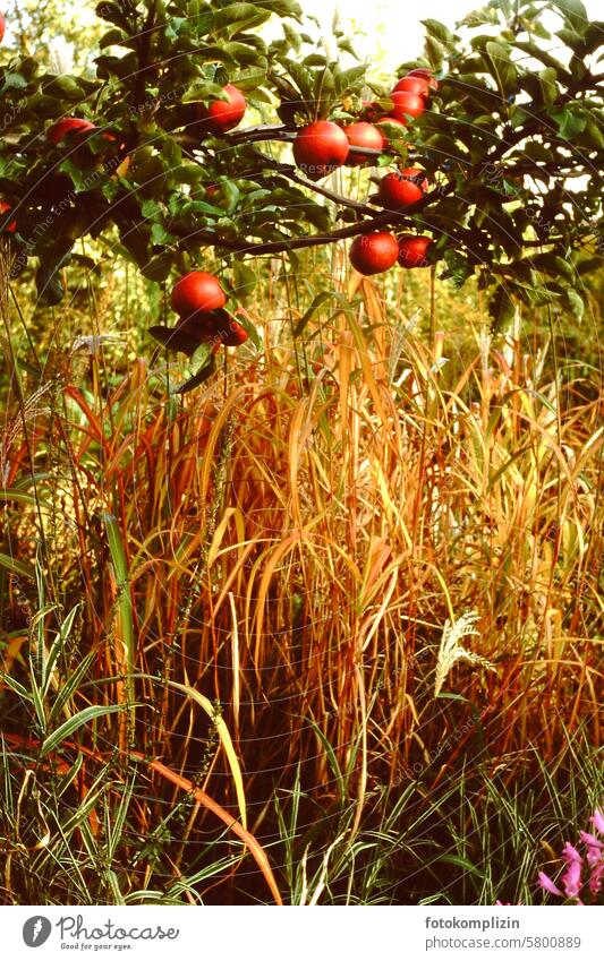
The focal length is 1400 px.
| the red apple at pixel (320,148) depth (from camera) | 1.84 m |
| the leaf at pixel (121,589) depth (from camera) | 1.82 m |
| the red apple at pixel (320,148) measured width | 0.08 m |
